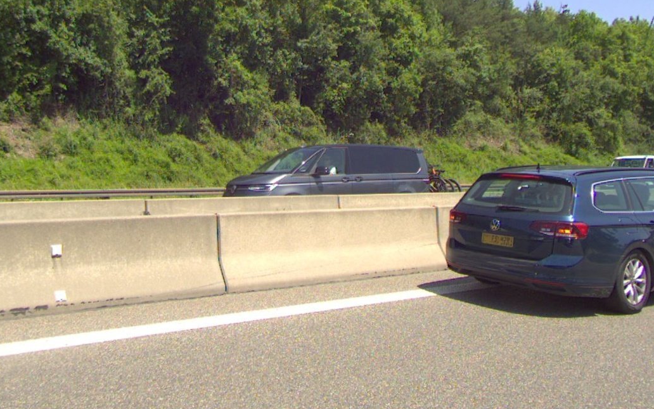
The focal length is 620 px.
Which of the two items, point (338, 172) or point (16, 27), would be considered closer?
point (338, 172)

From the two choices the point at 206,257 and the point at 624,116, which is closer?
the point at 206,257

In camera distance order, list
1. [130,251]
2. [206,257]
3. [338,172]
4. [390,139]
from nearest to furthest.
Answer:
1. [130,251]
2. [206,257]
3. [338,172]
4. [390,139]

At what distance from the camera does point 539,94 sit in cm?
6127

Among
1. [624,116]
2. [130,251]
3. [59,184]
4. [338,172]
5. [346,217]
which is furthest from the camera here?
[624,116]

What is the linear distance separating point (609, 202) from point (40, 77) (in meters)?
31.9

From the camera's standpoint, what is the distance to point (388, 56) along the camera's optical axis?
161 feet

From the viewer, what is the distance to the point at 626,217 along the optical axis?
276 inches

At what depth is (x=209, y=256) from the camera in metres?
6.79

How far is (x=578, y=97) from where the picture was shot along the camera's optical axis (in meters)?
62.1

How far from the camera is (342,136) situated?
46304 mm

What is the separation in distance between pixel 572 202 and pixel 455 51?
5029 centimetres

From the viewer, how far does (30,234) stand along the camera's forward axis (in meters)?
5.54

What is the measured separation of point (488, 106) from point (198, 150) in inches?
1339

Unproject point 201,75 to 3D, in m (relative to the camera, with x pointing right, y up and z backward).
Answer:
(-8.63, 8.47, -41.59)

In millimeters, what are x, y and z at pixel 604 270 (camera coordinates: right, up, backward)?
(2688, -603, -6700)

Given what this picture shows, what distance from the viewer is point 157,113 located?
37606 mm

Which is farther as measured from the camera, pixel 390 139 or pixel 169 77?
pixel 390 139

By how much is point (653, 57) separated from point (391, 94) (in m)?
43.9

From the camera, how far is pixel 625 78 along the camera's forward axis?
68.0 m

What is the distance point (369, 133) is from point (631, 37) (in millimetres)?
43099

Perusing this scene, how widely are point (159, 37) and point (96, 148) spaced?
936 cm

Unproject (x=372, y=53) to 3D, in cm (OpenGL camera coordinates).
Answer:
(331, 1079, -4685)
